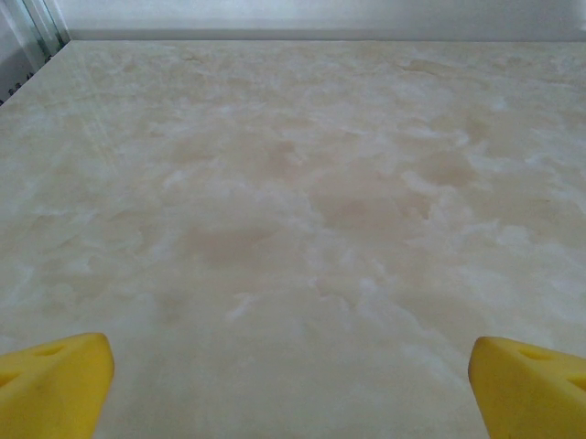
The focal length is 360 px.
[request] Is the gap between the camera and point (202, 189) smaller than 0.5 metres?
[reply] yep
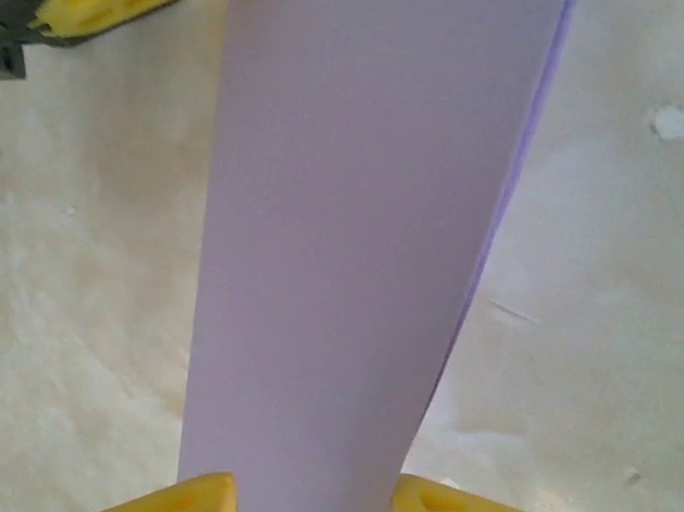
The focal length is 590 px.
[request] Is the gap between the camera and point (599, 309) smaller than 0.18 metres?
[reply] yep
